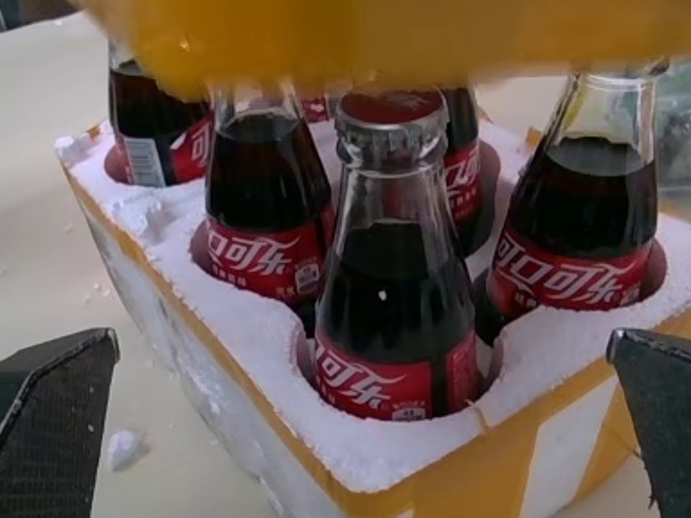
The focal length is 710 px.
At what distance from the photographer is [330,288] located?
0.664 ft

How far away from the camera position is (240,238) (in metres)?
0.25

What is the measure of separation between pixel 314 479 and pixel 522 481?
0.07 meters

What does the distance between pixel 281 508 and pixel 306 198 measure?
0.11 m

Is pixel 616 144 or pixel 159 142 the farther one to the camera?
pixel 159 142

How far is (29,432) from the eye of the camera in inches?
2.65

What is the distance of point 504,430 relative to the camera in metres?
0.20

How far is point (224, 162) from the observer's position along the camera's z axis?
0.801 feet

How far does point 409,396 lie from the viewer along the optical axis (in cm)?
20.2

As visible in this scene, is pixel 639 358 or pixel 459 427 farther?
pixel 459 427

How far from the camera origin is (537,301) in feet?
0.78

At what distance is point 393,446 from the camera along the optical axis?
195 mm

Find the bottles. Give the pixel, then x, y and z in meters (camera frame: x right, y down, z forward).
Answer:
(393, 286), at (0.012, 0.008, 0.192)

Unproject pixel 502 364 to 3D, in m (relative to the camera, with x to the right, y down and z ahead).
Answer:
(0.047, 0.032, 0.218)

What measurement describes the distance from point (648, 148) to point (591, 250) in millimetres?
35

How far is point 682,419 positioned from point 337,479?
4.50 inches

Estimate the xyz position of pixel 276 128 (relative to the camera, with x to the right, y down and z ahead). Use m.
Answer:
(-0.024, -0.044, 0.241)

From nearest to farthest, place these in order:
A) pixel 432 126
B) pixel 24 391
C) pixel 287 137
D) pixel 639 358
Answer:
pixel 24 391, pixel 639 358, pixel 432 126, pixel 287 137
